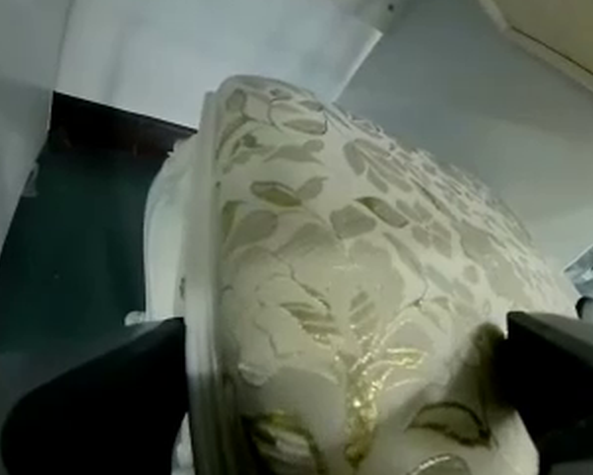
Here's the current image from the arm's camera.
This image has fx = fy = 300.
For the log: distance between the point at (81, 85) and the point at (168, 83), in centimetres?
17.6 cm

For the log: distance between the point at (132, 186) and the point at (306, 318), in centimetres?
60.1 cm

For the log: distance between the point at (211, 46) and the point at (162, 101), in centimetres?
15.9 cm

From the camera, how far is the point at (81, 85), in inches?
19.2 in

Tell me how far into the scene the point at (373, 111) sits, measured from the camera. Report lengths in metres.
0.561 m

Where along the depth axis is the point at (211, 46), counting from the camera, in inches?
19.5 in

